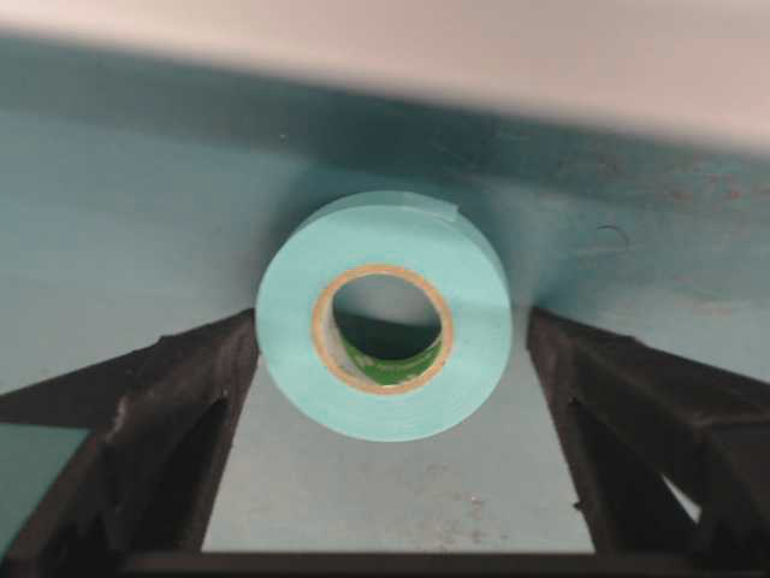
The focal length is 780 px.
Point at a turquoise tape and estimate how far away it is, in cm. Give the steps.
Pixel: (418, 234)
Edges: (258, 316), (510, 316)
Size in the image = 510 − 258 = 252 px
True size ≈ 5.2 cm
Depth = focal length × true size ÷ size in the image = 780 × 5.2 ÷ 252 = 16.1 cm
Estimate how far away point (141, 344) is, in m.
0.182
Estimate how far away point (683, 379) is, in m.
0.106
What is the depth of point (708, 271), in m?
0.158
